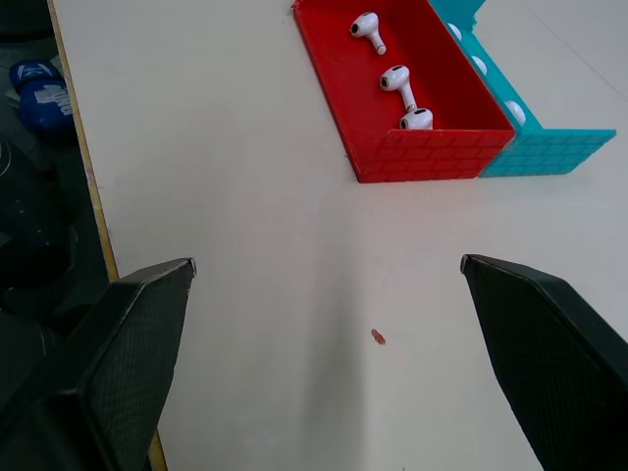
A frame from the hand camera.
The image puts the spot at [121, 306] at a depth of 66 mm.
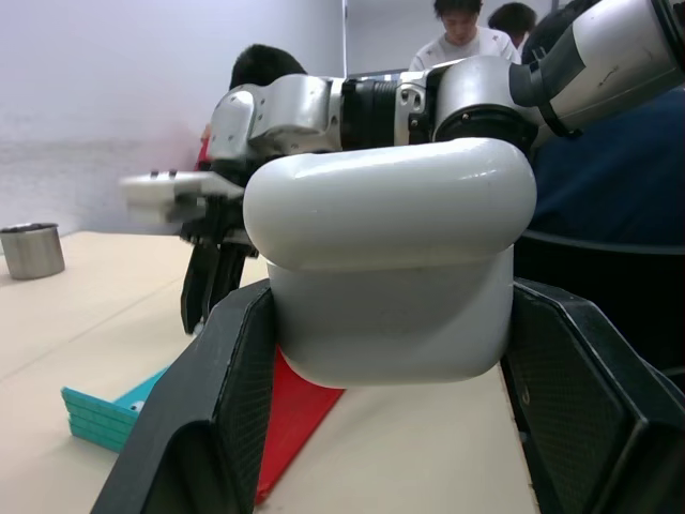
The image puts the spot at [112, 444] at a depth of 266 mm.
